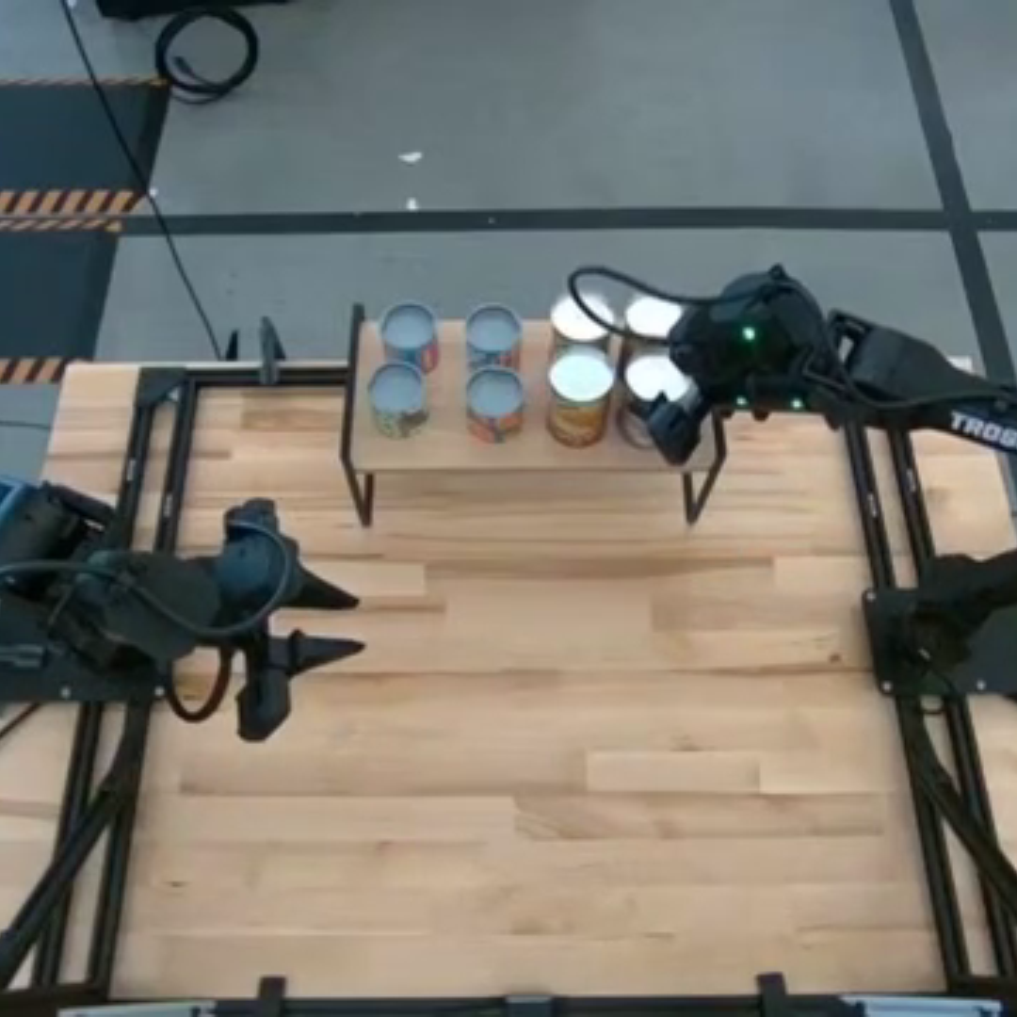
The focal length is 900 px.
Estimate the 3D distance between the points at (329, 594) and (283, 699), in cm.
12.0
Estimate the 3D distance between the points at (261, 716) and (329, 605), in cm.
13.6
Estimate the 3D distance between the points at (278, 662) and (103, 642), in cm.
37.8
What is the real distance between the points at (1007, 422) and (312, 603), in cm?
55.2
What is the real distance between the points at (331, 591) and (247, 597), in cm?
10.9
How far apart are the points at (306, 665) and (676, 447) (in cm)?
38.4
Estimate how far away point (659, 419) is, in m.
0.819
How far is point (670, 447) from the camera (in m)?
0.830
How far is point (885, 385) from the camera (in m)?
0.702
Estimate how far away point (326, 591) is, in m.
0.706
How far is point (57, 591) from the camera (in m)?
0.557
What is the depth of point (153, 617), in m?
0.532
